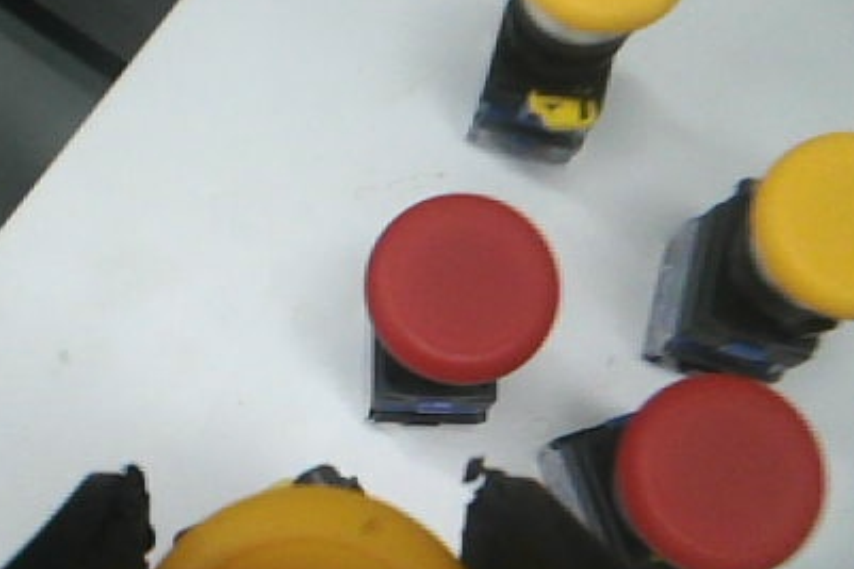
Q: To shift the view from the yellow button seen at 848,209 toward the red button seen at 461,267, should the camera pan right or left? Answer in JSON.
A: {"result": "left"}
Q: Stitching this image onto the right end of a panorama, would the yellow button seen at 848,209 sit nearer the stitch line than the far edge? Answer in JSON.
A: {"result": "no"}
